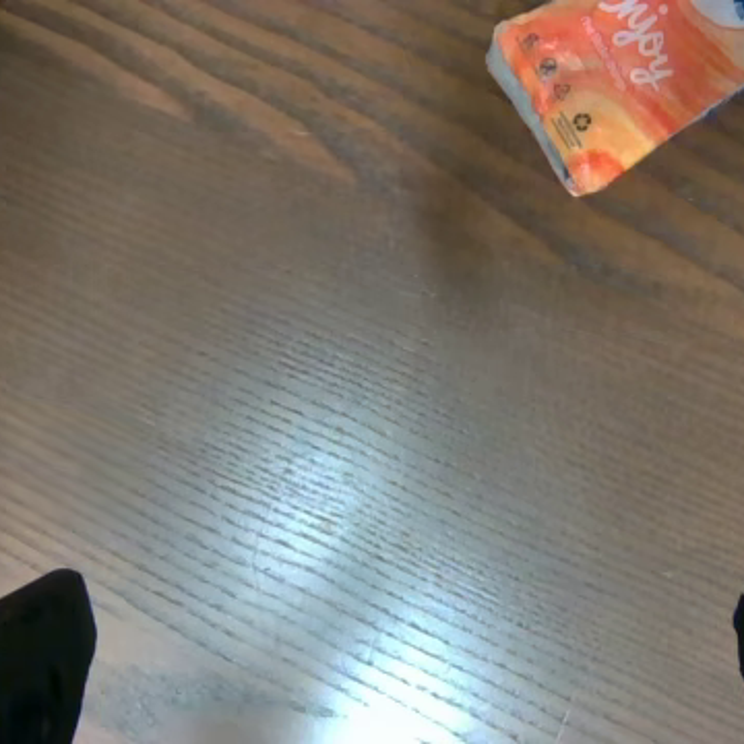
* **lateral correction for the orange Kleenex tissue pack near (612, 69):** right
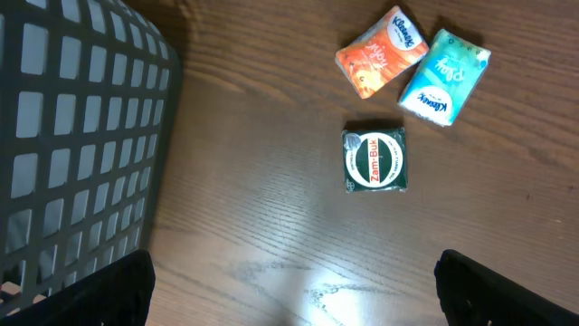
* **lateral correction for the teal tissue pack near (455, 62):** right
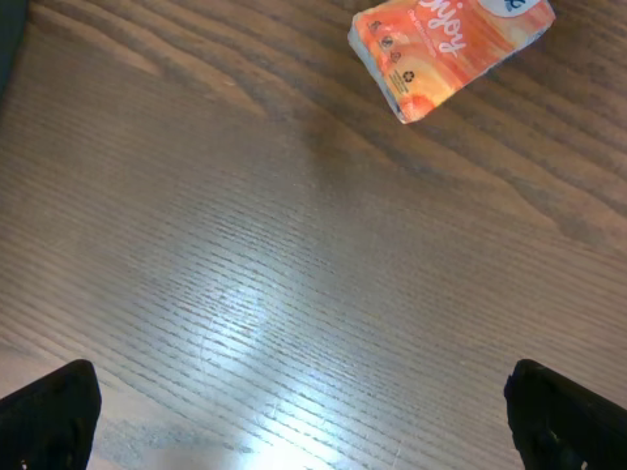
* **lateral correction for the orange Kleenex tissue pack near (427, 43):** right
